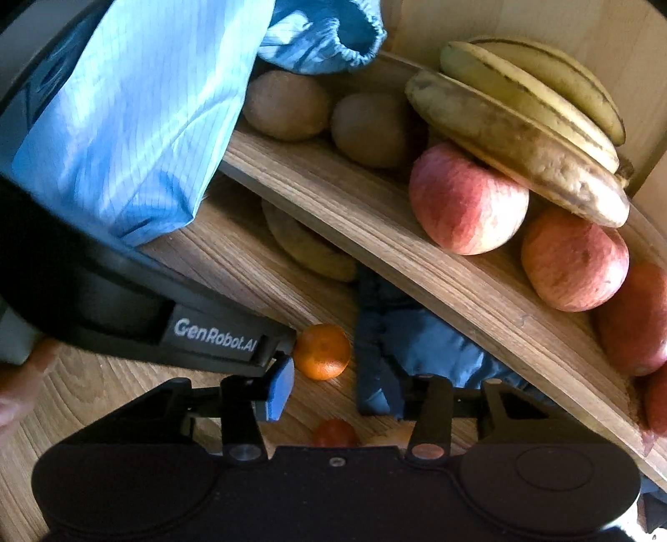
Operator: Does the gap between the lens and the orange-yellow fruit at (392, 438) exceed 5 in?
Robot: Yes
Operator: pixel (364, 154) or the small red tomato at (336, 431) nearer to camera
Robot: The small red tomato at (336, 431)
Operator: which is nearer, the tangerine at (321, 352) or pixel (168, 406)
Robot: Pixel (168, 406)
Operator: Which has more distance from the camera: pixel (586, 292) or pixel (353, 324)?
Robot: Pixel (353, 324)
